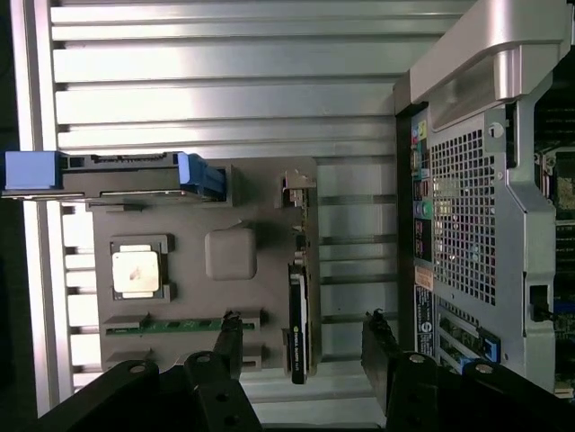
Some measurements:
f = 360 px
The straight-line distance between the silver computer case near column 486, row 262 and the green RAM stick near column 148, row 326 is twenty-nine centimetres.
